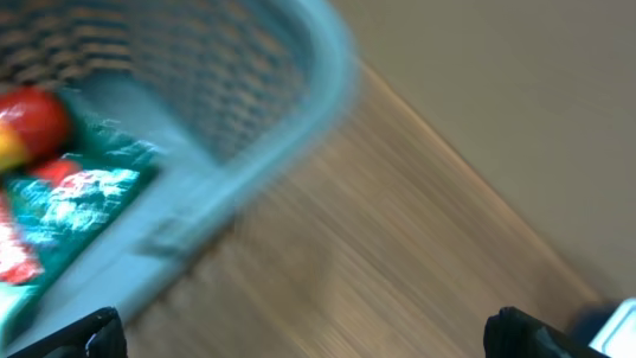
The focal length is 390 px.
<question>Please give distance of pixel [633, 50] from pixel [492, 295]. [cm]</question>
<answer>33.1</answer>
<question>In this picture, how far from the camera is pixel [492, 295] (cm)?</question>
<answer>53.1</answer>
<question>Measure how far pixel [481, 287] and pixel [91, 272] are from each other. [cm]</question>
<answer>48.2</answer>
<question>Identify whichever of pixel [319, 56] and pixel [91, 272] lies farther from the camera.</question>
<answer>pixel [91, 272]</answer>
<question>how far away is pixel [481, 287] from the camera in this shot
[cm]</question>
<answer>53.1</answer>
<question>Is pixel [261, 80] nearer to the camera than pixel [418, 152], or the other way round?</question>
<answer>pixel [261, 80]</answer>
